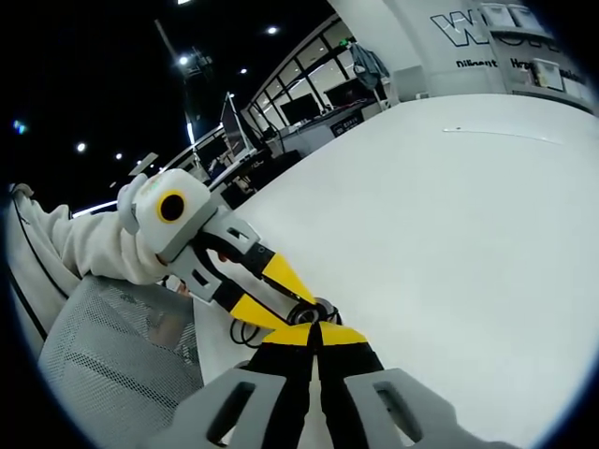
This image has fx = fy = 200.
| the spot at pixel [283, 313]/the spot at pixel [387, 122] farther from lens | The spot at pixel [387, 122] |
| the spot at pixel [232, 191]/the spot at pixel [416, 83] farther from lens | The spot at pixel [232, 191] |
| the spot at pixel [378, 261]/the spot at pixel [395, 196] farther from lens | The spot at pixel [395, 196] |
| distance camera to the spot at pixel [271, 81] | 413.7 centimetres |
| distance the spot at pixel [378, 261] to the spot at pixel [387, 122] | 61.2 centimetres |
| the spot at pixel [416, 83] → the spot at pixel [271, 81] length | 415.9 centimetres |
